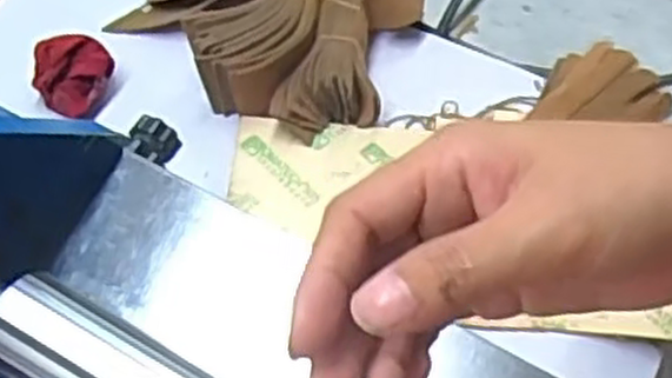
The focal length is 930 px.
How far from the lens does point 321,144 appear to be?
66.9 cm

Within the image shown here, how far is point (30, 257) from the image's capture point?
1.516 ft

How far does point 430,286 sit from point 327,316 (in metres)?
0.030

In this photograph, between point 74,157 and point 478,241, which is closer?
point 478,241

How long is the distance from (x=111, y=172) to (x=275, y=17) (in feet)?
0.704

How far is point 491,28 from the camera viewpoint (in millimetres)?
750

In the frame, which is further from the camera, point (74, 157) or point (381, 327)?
point (74, 157)

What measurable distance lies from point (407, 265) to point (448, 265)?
12 millimetres

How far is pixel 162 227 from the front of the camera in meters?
0.487

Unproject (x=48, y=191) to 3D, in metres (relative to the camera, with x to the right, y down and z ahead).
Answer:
(-0.143, 0.001, 0.464)

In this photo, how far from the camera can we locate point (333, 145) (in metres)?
0.668

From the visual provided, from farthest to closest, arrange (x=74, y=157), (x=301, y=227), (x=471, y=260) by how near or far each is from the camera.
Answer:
(x=301, y=227)
(x=74, y=157)
(x=471, y=260)

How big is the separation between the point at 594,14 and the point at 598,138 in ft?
1.754

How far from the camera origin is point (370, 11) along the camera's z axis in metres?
0.709

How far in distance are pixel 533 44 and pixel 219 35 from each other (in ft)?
0.830

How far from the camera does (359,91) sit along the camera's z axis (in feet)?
2.226

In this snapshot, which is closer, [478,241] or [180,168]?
[478,241]

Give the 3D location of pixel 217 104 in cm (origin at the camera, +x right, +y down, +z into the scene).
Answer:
(-8.8, -6.3, 69.0)

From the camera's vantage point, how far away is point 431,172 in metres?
0.267

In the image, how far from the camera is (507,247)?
244 mm

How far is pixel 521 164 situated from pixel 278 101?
41.5 centimetres

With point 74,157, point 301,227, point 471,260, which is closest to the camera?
point 471,260

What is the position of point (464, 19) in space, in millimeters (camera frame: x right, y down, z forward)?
(104, -137, 755)
